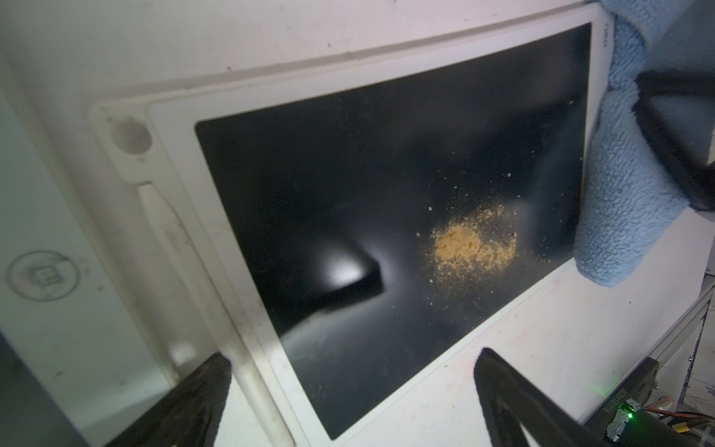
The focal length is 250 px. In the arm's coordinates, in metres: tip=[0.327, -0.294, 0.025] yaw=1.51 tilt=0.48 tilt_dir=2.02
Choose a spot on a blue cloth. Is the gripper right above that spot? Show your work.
Blue cloth: pixel (634, 199)
Going straight down, the gripper lands at: (336, 331)
Gap right in the picture ≈ 0.179 m
Gap up in the picture ≈ 0.047 m
Picture right, in the arm's axes = (cos(yaw), sin(yaw)) = (cos(1.51), sin(1.51)) = (0.061, 0.998)
Picture up, in the arm's axes = (-sin(yaw), cos(yaw)) = (-0.998, 0.061)
Move = gap right * picture right + gap up * picture up = 0.179 * (0.061, 0.998) + 0.047 * (-0.998, 0.061) = (-0.036, 0.182) m
Goal = tip + move = (0.327, -0.294) + (-0.036, 0.182) = (0.291, -0.112) m
Distance to move = sqrt((-0.036)^2 + 0.182^2) = 0.186 m
Lined up (within 0.02 m)? 0.186 >= 0.02, so no
